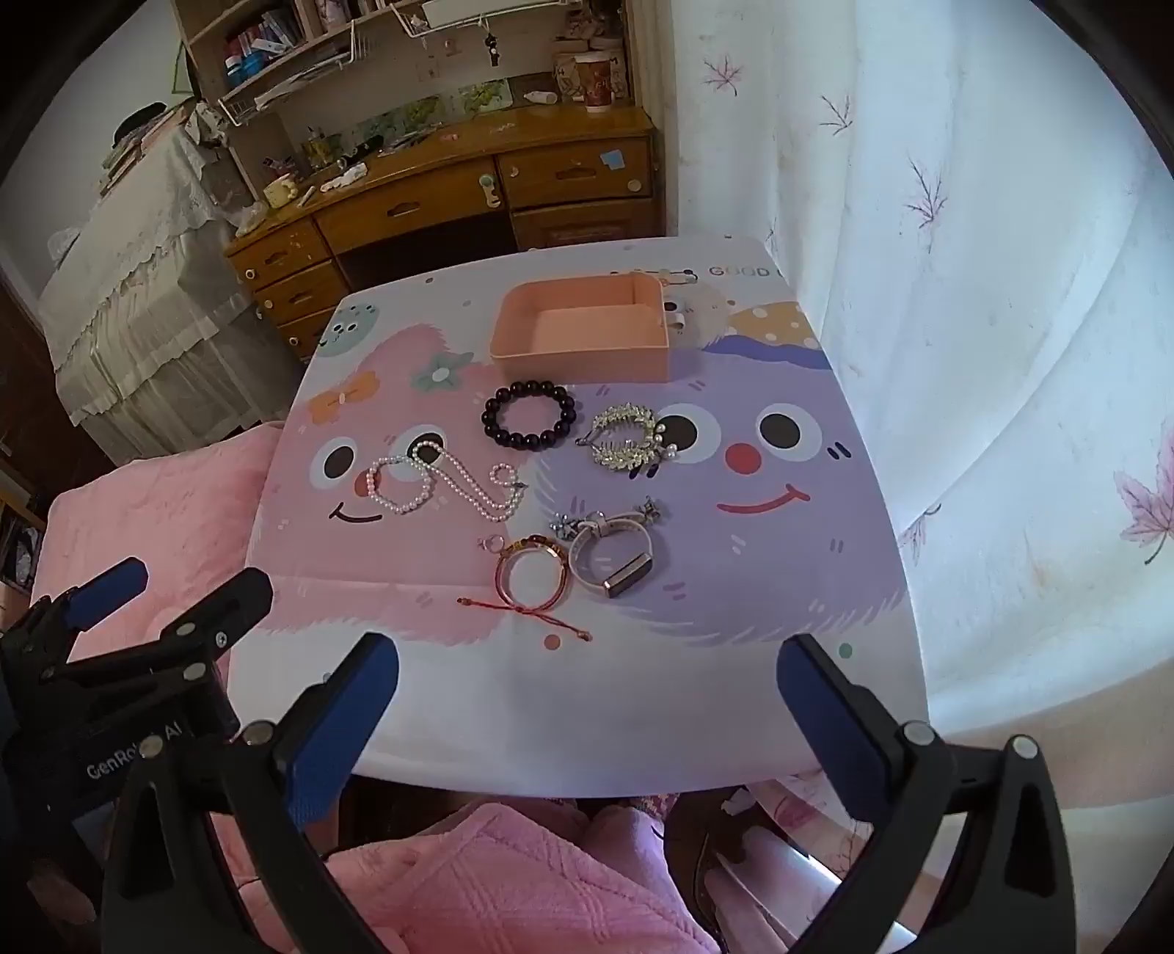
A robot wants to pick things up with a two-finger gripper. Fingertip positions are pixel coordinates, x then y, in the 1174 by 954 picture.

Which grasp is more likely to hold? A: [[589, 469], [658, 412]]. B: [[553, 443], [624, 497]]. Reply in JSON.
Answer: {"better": "A", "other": "misses"}

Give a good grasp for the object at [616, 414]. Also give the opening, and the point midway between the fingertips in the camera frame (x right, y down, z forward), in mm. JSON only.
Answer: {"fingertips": [[587, 468], [660, 412]], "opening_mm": 90, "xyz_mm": [34, -60, 406]}

